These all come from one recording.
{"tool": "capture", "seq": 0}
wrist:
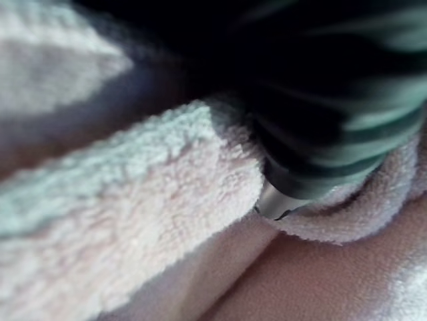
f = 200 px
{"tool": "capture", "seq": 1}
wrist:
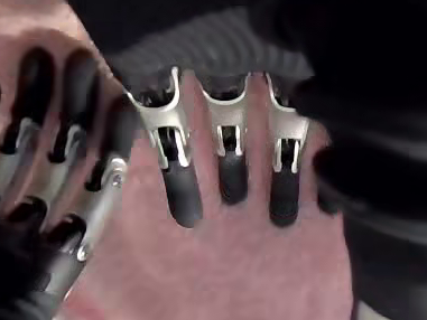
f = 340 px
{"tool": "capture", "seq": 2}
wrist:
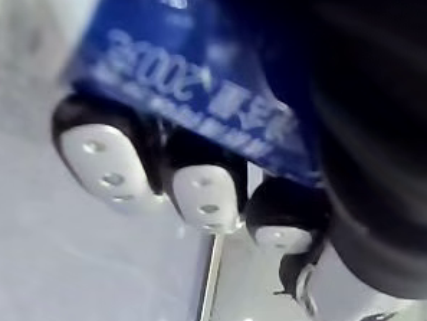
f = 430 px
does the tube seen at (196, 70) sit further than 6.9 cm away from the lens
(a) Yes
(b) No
a
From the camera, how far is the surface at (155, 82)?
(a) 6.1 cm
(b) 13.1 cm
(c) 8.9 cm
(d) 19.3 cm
c
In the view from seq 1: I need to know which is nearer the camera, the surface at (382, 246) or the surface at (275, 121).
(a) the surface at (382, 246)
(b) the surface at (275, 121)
a
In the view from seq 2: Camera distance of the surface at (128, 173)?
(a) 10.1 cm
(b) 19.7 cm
a
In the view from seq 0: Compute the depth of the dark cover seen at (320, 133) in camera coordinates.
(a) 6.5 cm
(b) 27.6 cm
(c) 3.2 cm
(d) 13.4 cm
a
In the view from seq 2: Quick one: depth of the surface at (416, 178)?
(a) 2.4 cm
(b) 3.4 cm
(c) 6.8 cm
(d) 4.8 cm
c
